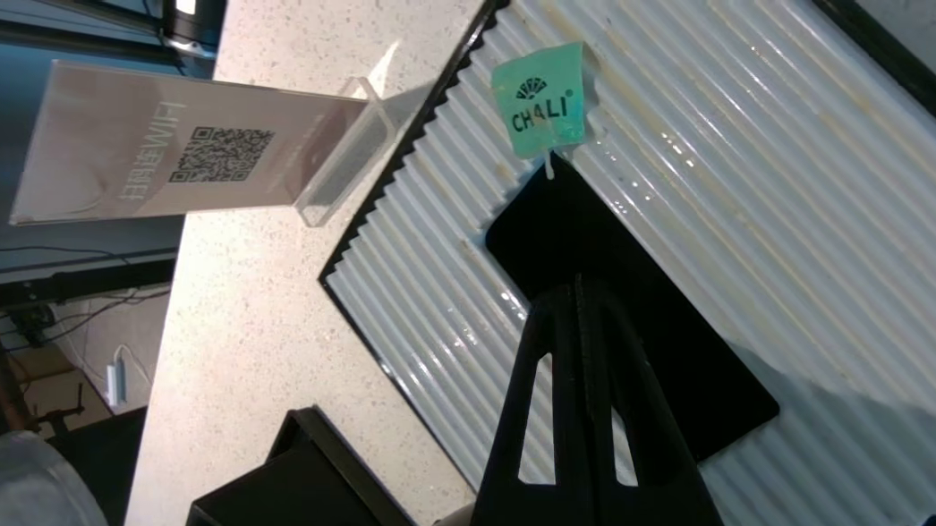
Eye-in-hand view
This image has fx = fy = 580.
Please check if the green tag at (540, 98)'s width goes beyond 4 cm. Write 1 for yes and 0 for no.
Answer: 0
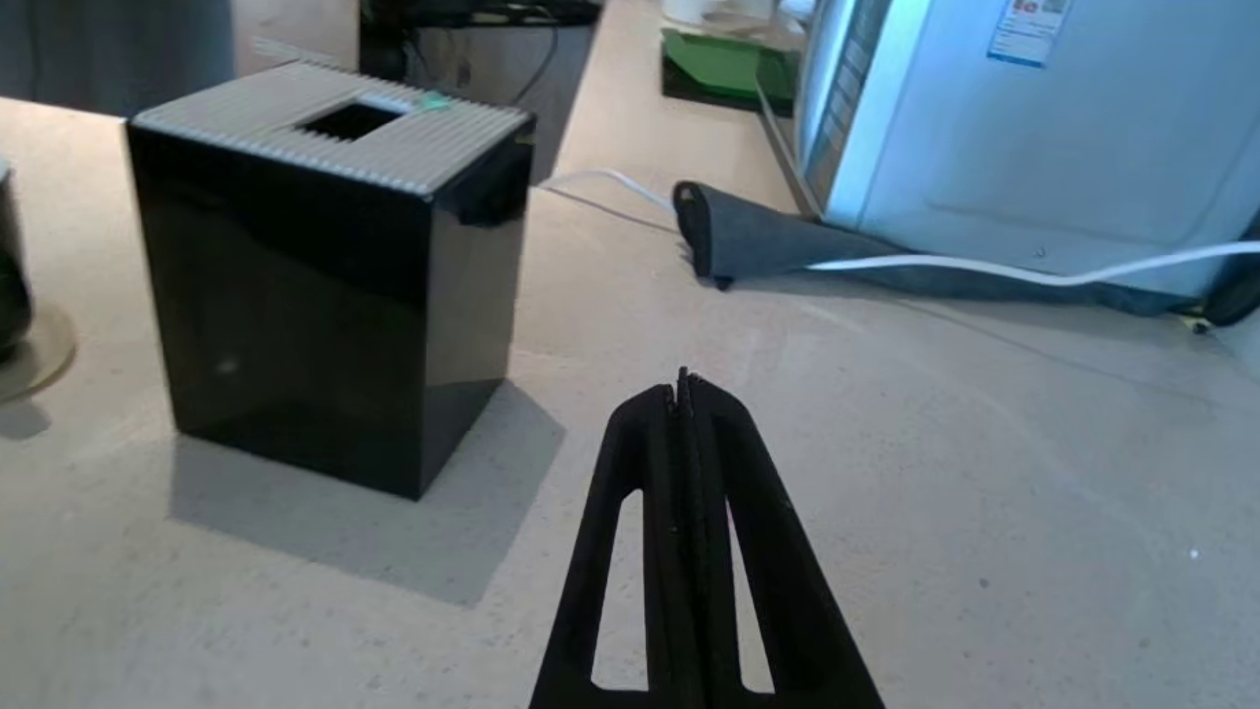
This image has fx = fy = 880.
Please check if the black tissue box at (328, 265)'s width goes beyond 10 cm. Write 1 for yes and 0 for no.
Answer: 1
